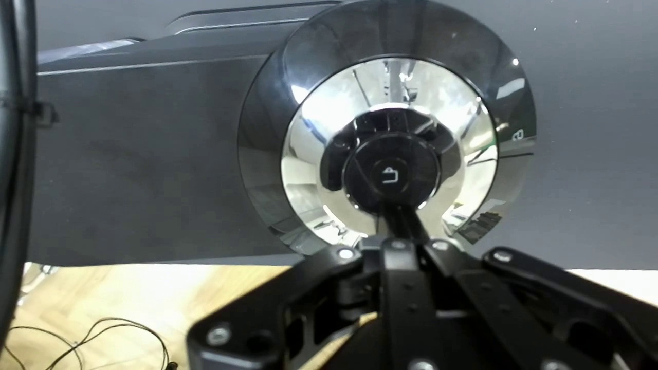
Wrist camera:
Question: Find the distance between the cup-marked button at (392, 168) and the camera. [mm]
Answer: Its depth is about 161 millimetres.

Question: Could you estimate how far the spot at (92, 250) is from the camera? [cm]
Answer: About 20.5 centimetres.

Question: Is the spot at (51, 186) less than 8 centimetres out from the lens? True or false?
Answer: false

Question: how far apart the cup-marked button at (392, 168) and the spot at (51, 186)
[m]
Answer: It comes to 0.168 metres.

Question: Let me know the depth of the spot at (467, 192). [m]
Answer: Roughly 0.171 metres from the viewpoint.

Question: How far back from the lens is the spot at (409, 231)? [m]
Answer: That's 0.142 metres.

